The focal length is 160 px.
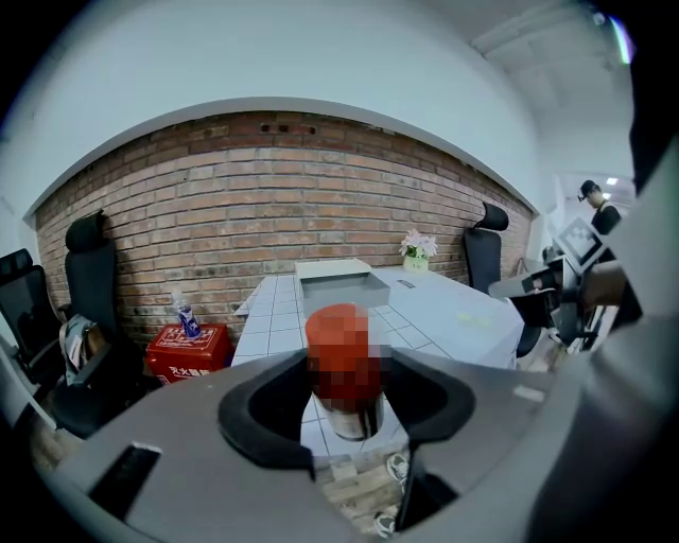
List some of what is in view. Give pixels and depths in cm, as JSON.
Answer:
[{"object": "small bottle", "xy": [342, 360], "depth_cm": 7.9}]

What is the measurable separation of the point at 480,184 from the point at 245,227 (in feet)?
5.081

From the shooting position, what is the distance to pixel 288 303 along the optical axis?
449mm

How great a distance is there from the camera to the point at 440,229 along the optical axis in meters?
0.883

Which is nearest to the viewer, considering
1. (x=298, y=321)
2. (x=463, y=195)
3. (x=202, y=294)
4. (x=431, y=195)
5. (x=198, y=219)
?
(x=298, y=321)

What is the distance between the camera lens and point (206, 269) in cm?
57.5

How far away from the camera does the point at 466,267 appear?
107.3 centimetres

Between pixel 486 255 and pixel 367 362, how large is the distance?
131.5 centimetres

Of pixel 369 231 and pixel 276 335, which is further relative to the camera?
pixel 369 231

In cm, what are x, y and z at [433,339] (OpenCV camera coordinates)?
(20.0, 15.1, 30.4)

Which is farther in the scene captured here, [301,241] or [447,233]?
[447,233]

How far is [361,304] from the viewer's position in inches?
16.32

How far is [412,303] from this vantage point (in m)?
0.458

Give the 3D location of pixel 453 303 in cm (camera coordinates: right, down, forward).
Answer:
(36.1, 10.7, 44.9)

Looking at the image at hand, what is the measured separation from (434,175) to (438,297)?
0.726m

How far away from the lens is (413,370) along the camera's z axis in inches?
2.93

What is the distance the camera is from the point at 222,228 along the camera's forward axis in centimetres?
55.6

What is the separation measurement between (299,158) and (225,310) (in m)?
0.749
